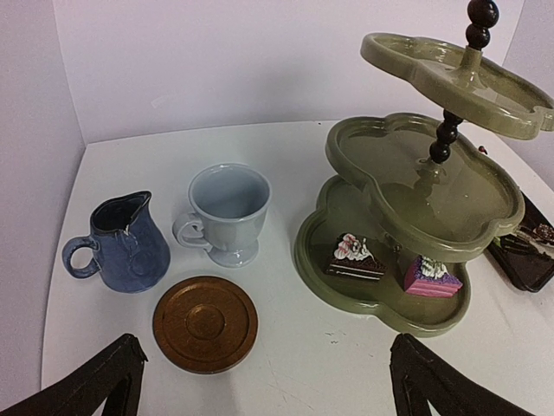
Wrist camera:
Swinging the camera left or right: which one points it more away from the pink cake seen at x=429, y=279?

Left

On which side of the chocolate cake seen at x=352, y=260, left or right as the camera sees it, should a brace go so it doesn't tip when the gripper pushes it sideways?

Right

